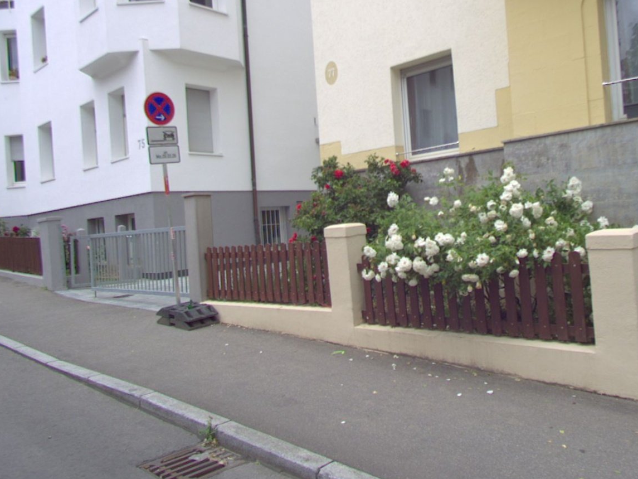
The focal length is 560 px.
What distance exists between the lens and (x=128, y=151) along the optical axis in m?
13.4

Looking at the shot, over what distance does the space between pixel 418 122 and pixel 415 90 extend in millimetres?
497

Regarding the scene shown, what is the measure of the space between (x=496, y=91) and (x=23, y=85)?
15602 mm

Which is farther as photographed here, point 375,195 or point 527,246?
point 375,195

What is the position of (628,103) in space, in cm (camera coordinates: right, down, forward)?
(316, -133, 537)

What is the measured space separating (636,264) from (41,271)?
1101 centimetres

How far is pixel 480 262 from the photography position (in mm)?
4301

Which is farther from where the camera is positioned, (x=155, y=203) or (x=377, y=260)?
(x=155, y=203)

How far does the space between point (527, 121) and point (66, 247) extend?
31.0 feet

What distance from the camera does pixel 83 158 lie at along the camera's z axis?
47.9 ft

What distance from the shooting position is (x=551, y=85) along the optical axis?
5892mm

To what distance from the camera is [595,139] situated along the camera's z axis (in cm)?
553

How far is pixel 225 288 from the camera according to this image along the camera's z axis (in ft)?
23.9

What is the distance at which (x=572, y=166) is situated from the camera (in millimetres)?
5743

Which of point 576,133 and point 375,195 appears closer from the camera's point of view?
point 576,133

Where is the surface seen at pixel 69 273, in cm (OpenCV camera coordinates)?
(-496, 64, 1159)

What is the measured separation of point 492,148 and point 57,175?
12866 millimetres

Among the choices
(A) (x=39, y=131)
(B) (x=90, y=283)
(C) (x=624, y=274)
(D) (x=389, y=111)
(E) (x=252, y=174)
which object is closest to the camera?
(C) (x=624, y=274)

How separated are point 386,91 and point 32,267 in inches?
340

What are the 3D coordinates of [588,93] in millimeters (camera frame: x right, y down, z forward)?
(2856, -1495, 5619)

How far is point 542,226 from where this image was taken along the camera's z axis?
425 cm

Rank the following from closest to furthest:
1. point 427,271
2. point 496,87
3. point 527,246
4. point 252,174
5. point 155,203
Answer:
point 527,246 → point 427,271 → point 496,87 → point 155,203 → point 252,174

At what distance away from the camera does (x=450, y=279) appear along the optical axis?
4.49 m
